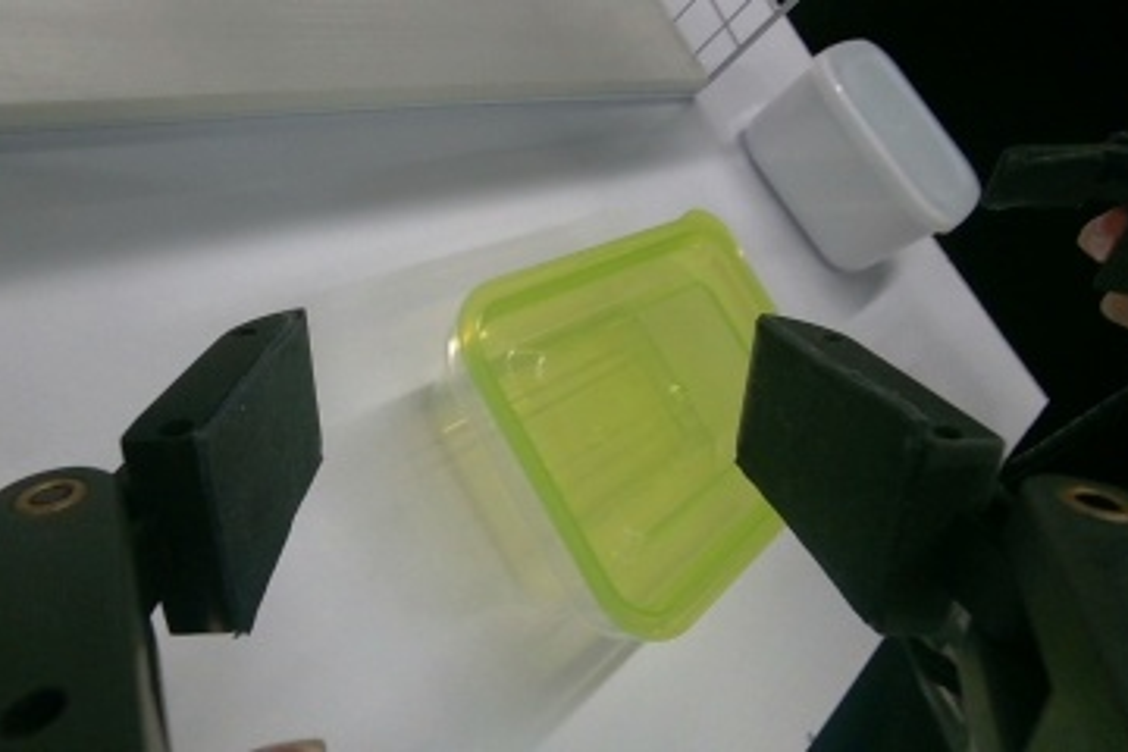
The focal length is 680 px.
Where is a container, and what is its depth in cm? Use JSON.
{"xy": [603, 339], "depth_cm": 28.2}
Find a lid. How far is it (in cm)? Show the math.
Pixel: (866, 89)
Endpoints: (834, 47), (962, 218)
Size in the image = √((962 − 834)² + (218 − 47)²) = 214 px
Physical size ≈ 12.1 cm
Depth = focal length × physical size ÷ size in the image = 680 × 12.1 ÷ 214 = 38.4 cm
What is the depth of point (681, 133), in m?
0.391
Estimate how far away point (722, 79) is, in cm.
44.7
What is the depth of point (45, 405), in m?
0.168
